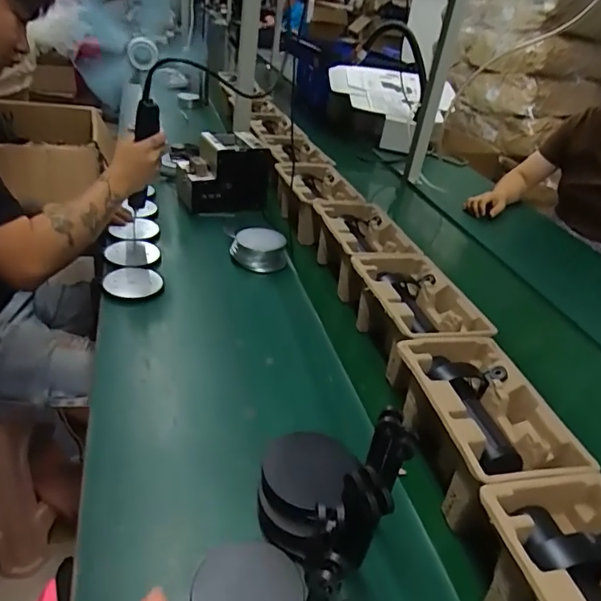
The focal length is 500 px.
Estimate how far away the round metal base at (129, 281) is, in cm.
86.8
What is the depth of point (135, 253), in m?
0.953
